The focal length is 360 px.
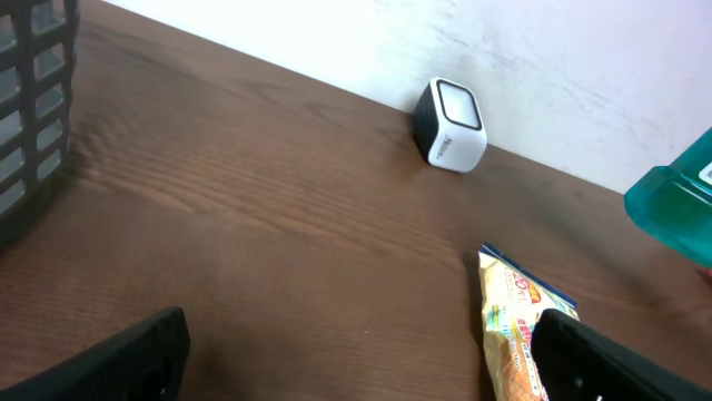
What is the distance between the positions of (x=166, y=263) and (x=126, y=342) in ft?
0.667

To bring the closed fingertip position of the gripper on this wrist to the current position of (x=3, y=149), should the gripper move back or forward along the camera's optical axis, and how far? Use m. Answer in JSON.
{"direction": "forward", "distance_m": 0.072}

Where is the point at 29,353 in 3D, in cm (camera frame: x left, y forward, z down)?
(17.2, 18.7, 7.9)

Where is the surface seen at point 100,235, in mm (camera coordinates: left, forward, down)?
(179, 249, 23)

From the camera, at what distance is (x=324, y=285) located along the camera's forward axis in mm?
295

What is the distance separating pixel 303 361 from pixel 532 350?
18.1 cm

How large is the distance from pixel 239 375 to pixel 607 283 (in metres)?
0.490

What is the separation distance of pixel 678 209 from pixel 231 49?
0.554 metres

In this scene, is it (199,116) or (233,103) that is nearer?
(199,116)

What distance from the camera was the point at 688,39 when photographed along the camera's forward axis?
0.589 metres

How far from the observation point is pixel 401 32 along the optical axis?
21.65 inches

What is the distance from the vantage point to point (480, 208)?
19.34 inches

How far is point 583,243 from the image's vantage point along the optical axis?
54.4 cm

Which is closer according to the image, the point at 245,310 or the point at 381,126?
the point at 245,310

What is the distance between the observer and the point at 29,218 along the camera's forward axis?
0.230 meters

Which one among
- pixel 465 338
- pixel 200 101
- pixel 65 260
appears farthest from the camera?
pixel 200 101

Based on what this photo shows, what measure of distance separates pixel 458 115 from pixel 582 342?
1.579 feet

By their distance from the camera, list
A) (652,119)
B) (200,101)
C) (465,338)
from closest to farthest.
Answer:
(465,338) < (200,101) < (652,119)

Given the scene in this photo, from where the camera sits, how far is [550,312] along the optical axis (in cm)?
9.0

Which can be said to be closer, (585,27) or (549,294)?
(549,294)

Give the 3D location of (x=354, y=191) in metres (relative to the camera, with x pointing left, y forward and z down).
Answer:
(0.004, 0.406, -0.012)

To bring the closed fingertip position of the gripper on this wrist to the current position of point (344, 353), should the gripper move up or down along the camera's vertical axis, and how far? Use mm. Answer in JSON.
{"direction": "down", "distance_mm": 75}

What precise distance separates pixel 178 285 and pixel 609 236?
25.57 inches

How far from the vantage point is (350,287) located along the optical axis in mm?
304

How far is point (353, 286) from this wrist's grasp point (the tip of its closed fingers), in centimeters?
21.4

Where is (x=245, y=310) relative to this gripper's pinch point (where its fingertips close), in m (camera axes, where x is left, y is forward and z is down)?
(0.078, 0.157, 0.042)

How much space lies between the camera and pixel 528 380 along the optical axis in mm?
248
